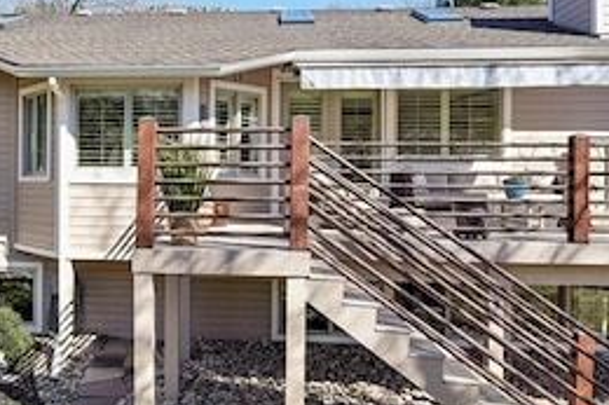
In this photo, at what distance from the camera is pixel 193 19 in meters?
13.8

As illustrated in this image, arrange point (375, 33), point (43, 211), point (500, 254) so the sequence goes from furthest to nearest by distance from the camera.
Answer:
point (375, 33)
point (43, 211)
point (500, 254)

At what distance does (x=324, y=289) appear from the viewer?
6682mm

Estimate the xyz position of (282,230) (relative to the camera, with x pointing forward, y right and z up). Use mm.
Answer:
(8168, -314, -331)

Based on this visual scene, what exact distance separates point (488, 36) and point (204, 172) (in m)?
5.32

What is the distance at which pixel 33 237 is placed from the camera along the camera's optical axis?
32.8 ft

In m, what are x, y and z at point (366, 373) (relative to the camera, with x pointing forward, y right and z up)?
(9.93, 0.81, -2.43)

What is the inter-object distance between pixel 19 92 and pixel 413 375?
24.5 feet

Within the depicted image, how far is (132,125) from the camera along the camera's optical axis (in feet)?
31.1

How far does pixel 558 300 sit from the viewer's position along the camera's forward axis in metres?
11.7

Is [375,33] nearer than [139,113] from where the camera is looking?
No

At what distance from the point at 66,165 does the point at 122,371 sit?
3.09m

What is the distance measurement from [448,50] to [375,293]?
4864 millimetres

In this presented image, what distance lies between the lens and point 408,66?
990cm

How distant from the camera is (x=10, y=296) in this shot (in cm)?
1053

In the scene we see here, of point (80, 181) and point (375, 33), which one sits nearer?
point (80, 181)

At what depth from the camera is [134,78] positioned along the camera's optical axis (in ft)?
30.0

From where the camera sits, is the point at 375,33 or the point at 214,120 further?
the point at 375,33

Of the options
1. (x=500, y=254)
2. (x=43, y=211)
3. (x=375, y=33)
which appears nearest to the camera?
(x=500, y=254)

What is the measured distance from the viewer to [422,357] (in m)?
6.70

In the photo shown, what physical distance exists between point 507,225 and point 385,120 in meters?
2.72

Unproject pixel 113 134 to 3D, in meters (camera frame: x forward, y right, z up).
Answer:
(9.49, -2.82, 1.00)

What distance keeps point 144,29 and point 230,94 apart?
3.42m
